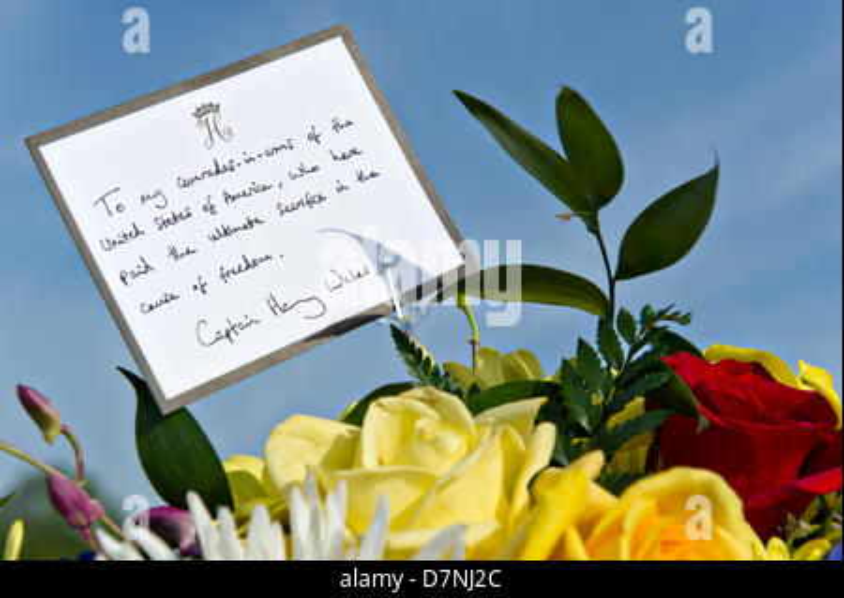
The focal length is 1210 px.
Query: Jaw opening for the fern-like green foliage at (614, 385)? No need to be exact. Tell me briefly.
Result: Around 4 cm across.
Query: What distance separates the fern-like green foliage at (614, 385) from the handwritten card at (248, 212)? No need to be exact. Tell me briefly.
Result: Approximately 14 cm.
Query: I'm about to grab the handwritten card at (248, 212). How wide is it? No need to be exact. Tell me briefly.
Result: 12 cm
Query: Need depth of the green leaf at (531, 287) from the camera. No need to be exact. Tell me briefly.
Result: It's 44 cm away.
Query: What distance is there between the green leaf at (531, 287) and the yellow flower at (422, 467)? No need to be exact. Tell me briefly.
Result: My estimate is 11 cm.
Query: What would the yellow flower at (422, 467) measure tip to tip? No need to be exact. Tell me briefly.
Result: I'd put the yellow flower at (422, 467) at 8 cm.
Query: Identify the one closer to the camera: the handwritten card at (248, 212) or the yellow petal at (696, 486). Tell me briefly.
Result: The closer one is the yellow petal.
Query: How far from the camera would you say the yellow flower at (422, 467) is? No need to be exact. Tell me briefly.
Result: Roughly 35 cm.
